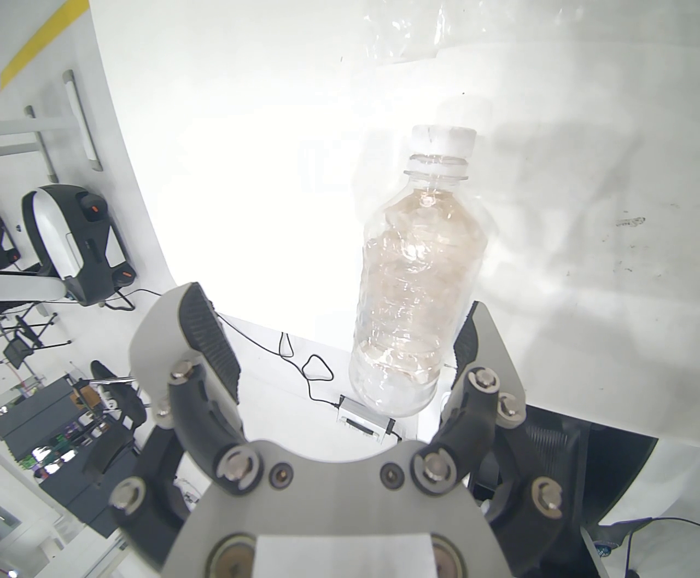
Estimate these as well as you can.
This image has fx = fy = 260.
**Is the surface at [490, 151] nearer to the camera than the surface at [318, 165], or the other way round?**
The surface at [490, 151]

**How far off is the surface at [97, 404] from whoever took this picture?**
Approximately 376.3 cm

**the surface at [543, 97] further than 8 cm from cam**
Yes

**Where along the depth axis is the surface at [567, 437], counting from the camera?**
Approximately 54.9 cm

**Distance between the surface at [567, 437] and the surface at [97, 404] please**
Approximately 551.1 cm

